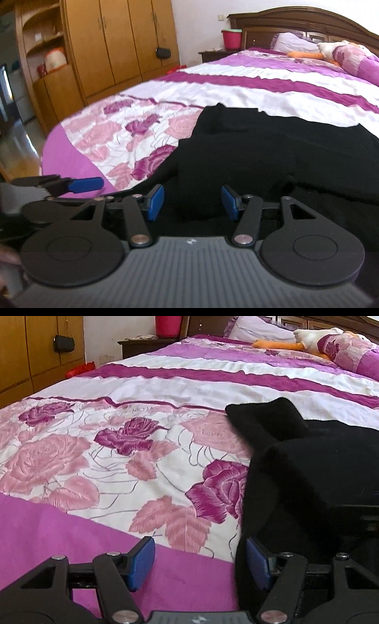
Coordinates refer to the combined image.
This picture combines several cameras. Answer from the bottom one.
Give the depth of the point at (124, 445) relative to the camera.
1) 63 cm 2) 14 cm 3) 29 cm
Answer:
3
nearer the camera? the plush duck at (312, 338) or the floral bedspread at (83, 454)
1) the floral bedspread 2) the plush duck
Answer:
1
What's the depth to the point at (79, 550)?
1) 2 cm 2) 17 cm 3) 9 cm 4) 4 cm
Answer:
2
Please identify which of the point at (35, 423) and the point at (214, 348) is nearest the camera.
1) the point at (214, 348) 2) the point at (35, 423)
Answer:
2
In this picture, how far from the camera is the point at (176, 504)?
1) 21 cm 2) 14 cm 3) 6 cm 4) 9 cm
Answer:
1
Of the point at (223, 436) and the point at (356, 567), which sits deeper in the scene?
1) the point at (223, 436) 2) the point at (356, 567)
Answer:
1
The point at (214, 348) to the plush duck at (312, 338), how far?
1) 63 cm 2) 134 cm 3) 609 cm 4) 286 cm
Answer:
1
